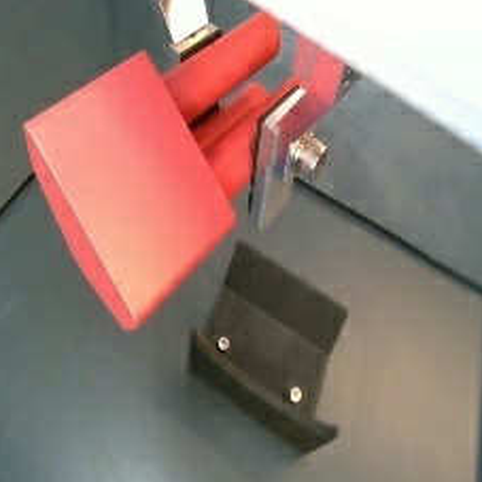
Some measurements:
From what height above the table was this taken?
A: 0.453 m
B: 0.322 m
B
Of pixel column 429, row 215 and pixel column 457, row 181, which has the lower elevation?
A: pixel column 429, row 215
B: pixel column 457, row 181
A
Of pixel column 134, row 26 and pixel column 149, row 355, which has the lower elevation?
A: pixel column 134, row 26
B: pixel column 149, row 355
B
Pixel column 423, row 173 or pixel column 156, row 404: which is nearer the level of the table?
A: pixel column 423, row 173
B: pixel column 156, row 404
B
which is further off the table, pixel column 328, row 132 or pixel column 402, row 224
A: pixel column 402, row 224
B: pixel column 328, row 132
B
